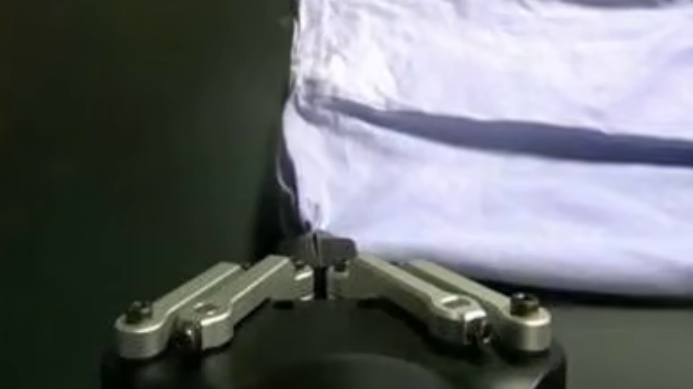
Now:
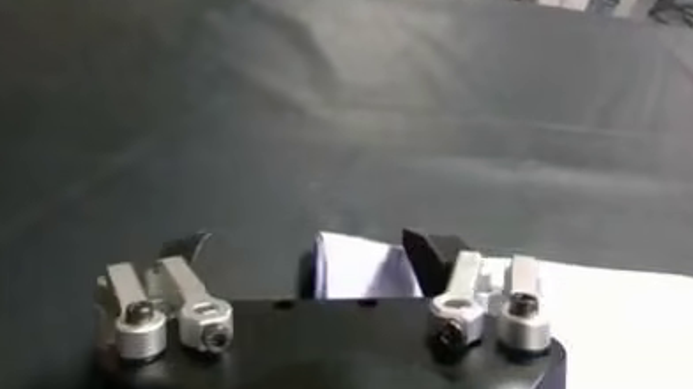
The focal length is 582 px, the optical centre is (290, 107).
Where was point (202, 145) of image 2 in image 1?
out of view
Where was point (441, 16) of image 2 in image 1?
out of view
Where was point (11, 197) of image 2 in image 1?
out of view
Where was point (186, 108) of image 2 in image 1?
out of view
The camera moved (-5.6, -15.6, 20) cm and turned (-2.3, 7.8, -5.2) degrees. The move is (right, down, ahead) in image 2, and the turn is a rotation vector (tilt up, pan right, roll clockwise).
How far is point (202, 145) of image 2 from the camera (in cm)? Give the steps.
Same point in image 1: out of view, so can't triangulate
Estimated depth ≈ 27.3 cm
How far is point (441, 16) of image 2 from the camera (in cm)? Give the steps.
Same point in image 1: out of view, so can't triangulate
Estimated depth ≈ 40.5 cm
